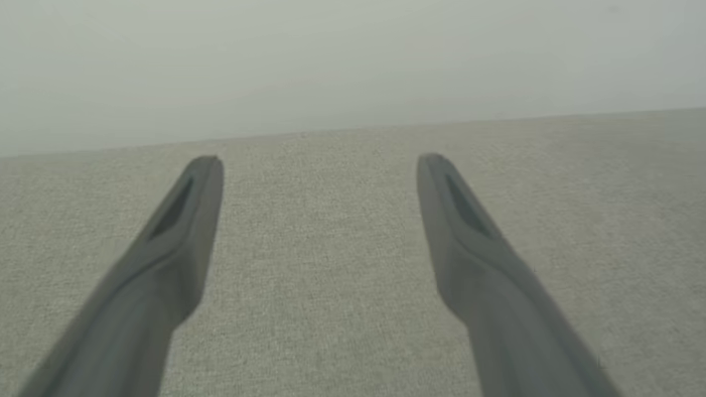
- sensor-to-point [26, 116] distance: 0.59 m
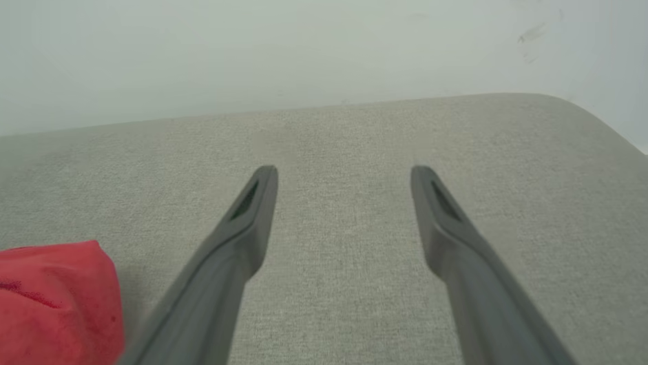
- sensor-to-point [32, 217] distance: 0.34 m
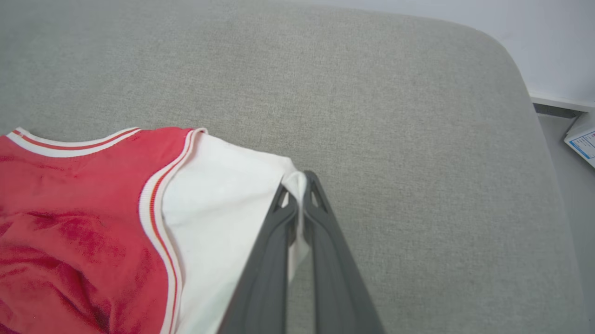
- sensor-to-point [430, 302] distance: 0.18 m
